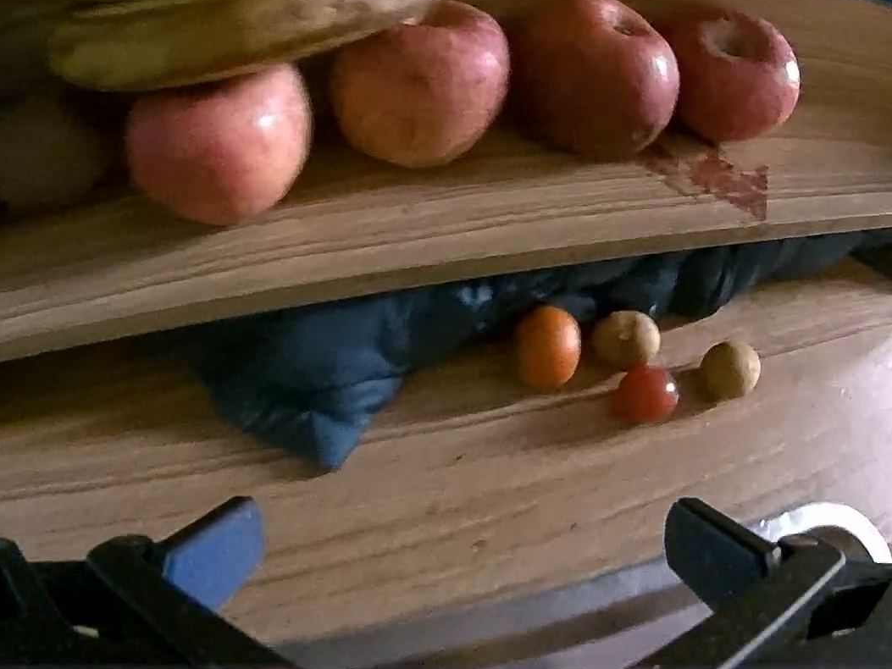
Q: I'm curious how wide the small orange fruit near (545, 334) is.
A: About 26 mm.
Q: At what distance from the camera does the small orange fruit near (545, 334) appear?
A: Looks like 247 mm.
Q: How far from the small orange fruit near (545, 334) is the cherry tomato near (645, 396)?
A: Around 49 mm.
